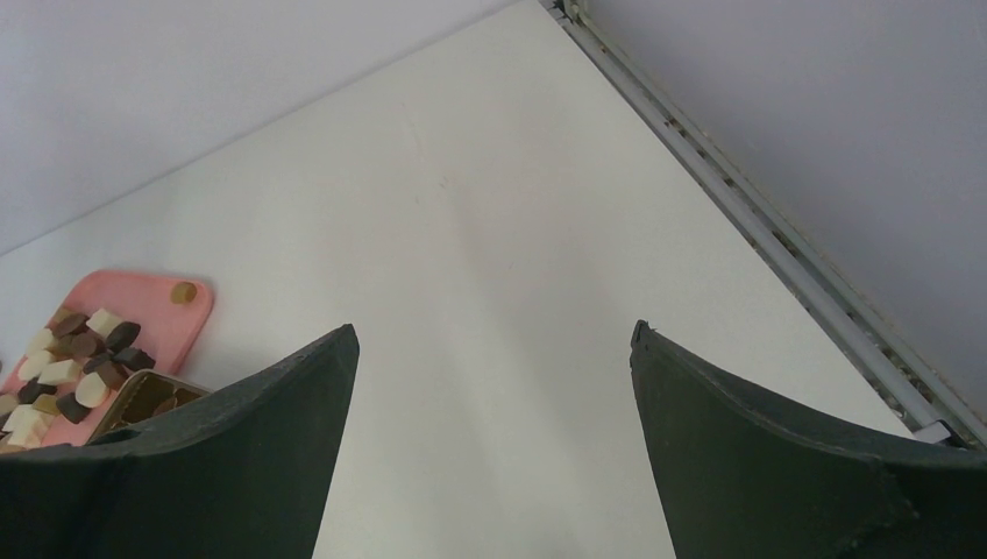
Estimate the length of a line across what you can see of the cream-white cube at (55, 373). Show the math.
True size ≈ 4.5 cm
Endpoints: (39, 377), (81, 368)
Size in pixels = √((81 - 39)² + (377 - 368)²) = 43 px
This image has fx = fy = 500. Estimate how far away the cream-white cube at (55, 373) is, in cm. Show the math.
Distance = focal length × true size / size in pixels = 500 × 4.5 / 43 = 52.3 cm
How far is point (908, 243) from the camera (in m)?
0.351
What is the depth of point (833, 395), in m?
0.340
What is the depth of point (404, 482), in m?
0.387
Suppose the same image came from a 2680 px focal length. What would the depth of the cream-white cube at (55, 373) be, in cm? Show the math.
Distance = focal length × true size / size in pixels = 2680 × 4.5 / 43 = 280.5 cm
